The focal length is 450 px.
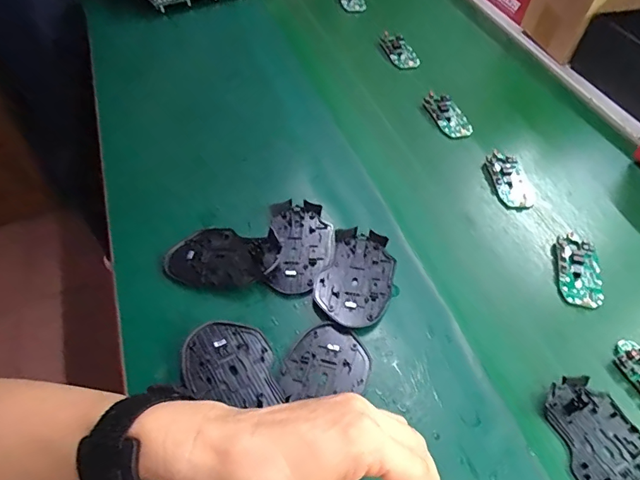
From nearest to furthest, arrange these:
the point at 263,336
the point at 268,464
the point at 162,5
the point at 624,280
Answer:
the point at 268,464 < the point at 263,336 < the point at 624,280 < the point at 162,5

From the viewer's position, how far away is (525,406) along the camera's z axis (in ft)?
1.190

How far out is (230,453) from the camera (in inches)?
8.09

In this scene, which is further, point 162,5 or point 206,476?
point 162,5

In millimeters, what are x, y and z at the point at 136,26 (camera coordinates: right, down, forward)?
(-274, -319, 735)

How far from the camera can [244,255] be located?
45.3cm

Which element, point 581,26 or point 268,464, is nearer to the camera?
point 268,464

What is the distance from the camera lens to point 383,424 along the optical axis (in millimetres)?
225

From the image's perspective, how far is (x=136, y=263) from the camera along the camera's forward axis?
19.24 inches

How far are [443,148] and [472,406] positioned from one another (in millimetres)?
361

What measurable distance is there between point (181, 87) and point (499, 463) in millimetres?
698

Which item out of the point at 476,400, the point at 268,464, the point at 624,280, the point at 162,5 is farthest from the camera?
the point at 162,5

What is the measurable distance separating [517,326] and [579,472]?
0.135 meters

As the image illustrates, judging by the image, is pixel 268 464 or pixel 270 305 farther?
pixel 270 305

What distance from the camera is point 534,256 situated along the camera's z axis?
480mm

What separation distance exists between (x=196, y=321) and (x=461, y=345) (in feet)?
0.807

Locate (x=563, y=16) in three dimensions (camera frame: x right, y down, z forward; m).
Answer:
(0.383, -0.348, 0.709)

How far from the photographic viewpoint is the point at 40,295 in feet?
4.858

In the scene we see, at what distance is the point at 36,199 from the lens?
151.2 cm

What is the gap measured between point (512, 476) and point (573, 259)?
24.8 cm

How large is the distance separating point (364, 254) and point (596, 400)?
0.831 feet

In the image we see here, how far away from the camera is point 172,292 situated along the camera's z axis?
1.466ft

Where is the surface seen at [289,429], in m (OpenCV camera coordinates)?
(-0.015, 0.093, 0.214)
